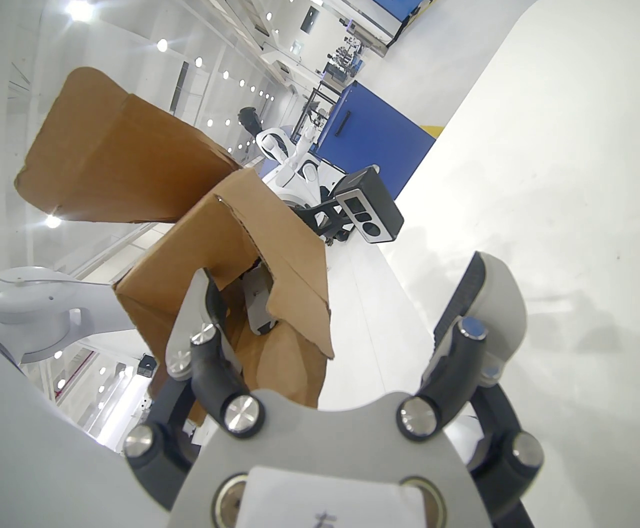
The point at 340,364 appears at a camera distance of 1.8 m.
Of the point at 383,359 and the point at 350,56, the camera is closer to the point at 383,359.
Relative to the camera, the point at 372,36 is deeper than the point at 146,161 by 4.5 m.
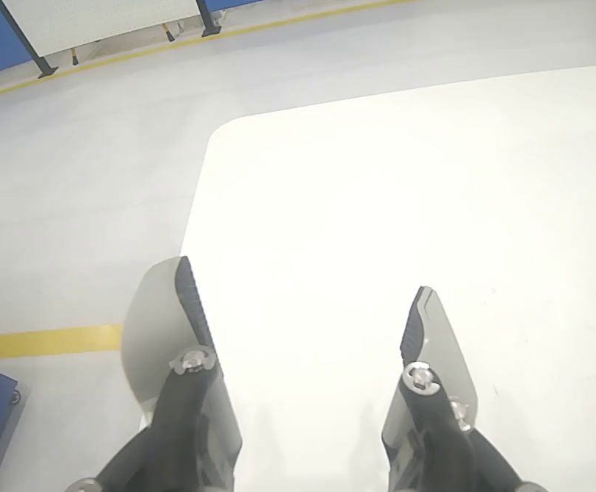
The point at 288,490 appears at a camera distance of 0.2 m.
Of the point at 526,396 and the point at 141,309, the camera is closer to the point at 141,309.
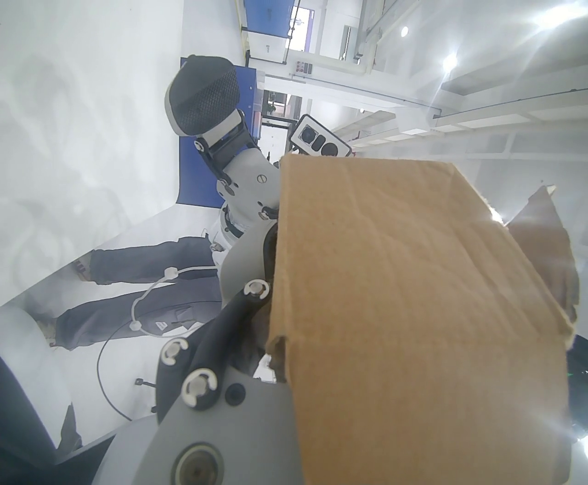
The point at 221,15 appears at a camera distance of 2.9 m.
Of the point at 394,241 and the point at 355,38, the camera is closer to the point at 394,241.
